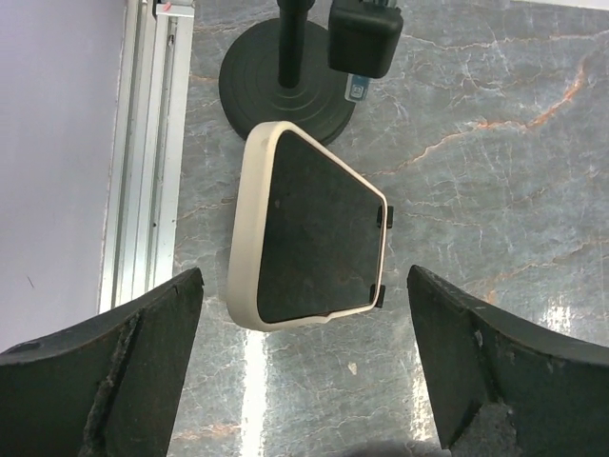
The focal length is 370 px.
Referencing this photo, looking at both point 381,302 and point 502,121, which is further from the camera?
point 502,121

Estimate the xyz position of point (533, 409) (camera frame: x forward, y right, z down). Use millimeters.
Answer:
(67, 40, 33)

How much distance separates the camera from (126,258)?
12.47 inches

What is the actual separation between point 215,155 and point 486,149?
9.04 inches

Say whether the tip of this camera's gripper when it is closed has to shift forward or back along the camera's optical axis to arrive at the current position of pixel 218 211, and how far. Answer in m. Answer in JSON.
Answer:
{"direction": "forward", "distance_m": 0.152}

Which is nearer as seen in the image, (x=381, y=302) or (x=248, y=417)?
(x=381, y=302)

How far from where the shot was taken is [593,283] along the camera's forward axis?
319mm

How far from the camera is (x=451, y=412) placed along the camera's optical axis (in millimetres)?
105

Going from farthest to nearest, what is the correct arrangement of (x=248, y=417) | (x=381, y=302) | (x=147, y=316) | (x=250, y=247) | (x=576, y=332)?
(x=576, y=332), (x=248, y=417), (x=381, y=302), (x=250, y=247), (x=147, y=316)

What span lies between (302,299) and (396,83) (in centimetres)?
23.8

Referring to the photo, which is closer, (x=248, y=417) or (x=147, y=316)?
(x=147, y=316)

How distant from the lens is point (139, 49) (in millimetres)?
332

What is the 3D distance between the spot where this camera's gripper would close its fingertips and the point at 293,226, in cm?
2.2

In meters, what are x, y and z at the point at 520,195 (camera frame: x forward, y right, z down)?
(0.319, 0.181, -0.029)

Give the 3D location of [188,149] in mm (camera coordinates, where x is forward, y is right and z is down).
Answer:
(303, -99, -66)

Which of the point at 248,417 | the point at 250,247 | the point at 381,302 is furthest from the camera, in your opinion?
the point at 248,417

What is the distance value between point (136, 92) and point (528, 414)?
360 mm

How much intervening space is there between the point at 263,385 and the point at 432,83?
0.29 m

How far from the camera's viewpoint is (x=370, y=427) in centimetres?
29.9

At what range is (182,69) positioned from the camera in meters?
0.31

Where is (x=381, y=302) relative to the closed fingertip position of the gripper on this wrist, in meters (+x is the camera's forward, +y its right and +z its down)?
(0.111, 0.051, 0.032)

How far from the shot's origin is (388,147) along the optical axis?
0.31 m

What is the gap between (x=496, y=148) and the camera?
1.049 ft

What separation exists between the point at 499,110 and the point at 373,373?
0.25 m

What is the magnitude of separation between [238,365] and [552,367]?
0.877ft

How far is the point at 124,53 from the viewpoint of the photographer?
33.5cm

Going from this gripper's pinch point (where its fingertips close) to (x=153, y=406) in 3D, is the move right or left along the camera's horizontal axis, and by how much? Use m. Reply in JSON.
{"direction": "left", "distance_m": 0.041}
